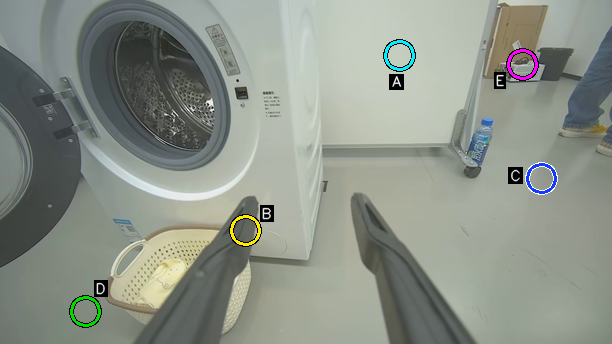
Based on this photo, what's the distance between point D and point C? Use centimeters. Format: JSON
{"answer_cm": 152.7}
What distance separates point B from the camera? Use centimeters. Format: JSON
{"answer_cm": 8.8}
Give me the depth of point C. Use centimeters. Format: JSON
{"answer_cm": 88.1}
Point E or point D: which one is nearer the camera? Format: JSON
{"answer": "point D"}
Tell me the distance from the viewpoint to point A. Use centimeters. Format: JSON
{"answer_cm": 90.5}
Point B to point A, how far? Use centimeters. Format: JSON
{"answer_cm": 101.4}
